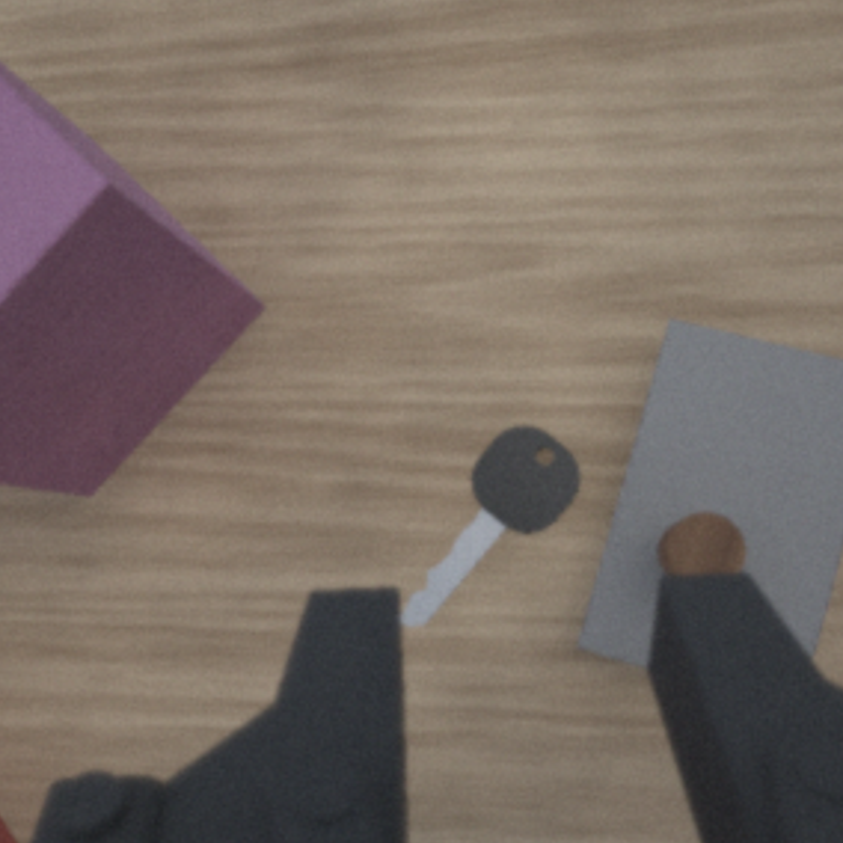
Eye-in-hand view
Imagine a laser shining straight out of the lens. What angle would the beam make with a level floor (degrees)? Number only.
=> 77
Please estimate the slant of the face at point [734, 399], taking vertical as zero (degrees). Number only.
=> 90
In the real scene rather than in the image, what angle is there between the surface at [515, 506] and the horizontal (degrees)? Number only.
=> 0
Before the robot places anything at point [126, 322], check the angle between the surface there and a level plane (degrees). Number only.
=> 90
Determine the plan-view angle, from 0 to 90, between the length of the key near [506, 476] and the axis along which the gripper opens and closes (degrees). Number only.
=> 47
